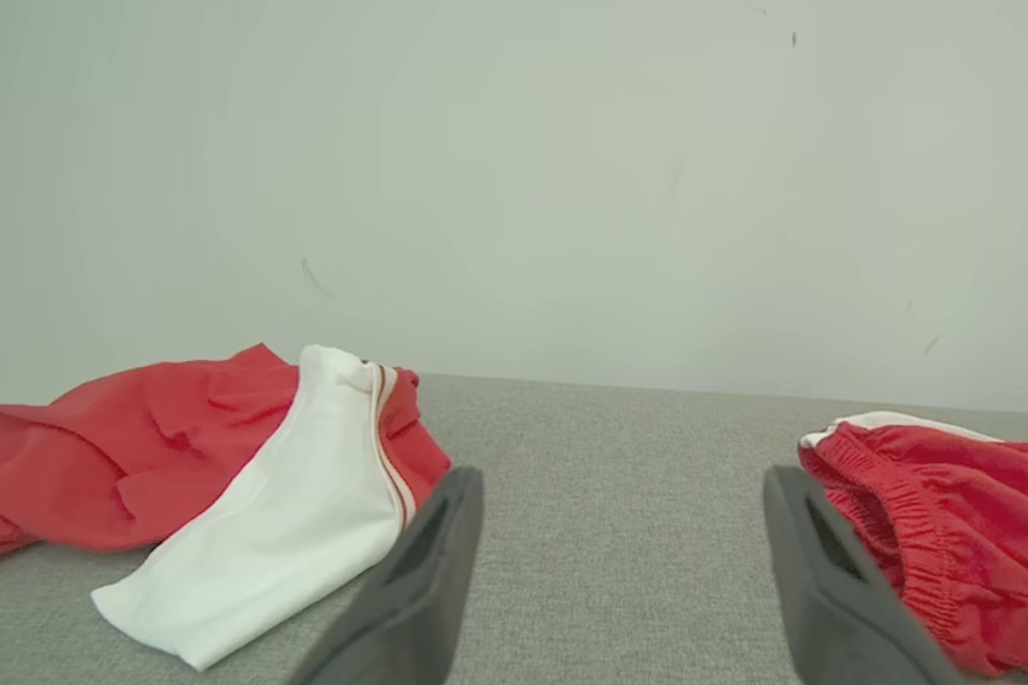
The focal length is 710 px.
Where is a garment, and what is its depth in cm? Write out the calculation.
Pixel: (307, 520)
Endpoints: (169, 652), (413, 374)
Size in pixels = sqrt((413 - 169)^2 + (652 - 374)^2) = 370 px
Physical size ≈ 13.6 cm
Depth = focal length * physical size / size in pixels = 710 * 13.6 / 370 = 26.1 cm
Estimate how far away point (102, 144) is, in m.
0.566
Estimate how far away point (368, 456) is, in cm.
27.2
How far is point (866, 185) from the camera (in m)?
0.591
